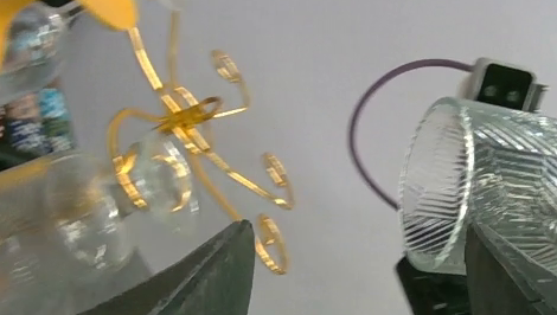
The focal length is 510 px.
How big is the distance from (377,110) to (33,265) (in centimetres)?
62.1

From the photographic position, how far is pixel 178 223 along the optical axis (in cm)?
27.2

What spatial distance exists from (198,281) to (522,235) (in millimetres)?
122

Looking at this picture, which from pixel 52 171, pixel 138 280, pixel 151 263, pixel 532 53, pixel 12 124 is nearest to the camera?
pixel 52 171

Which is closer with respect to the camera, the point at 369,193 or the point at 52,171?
the point at 52,171

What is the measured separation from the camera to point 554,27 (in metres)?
0.74

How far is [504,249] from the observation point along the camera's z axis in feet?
0.36

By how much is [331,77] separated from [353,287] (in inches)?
14.28

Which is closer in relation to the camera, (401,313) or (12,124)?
(12,124)

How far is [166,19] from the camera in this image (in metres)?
0.83

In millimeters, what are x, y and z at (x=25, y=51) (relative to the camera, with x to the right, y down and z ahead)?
(-248, -106, 563)

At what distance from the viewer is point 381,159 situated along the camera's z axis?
2.715ft

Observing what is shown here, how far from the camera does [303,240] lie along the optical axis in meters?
0.88

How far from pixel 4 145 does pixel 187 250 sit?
13.95 inches

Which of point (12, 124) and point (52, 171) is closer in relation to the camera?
point (52, 171)

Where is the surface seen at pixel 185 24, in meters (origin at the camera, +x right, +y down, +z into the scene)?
(-0.138, -0.205, 0.828)

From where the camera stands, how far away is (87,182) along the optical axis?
27.3 cm

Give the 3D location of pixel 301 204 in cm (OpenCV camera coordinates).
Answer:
(4.2, 7.9, 86.3)

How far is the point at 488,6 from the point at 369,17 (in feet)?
0.61

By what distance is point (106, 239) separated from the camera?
27.7cm

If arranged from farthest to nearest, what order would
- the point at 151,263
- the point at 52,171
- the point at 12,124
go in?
the point at 151,263, the point at 12,124, the point at 52,171

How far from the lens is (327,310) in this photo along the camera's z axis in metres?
0.90

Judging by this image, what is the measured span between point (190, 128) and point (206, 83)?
0.48 meters
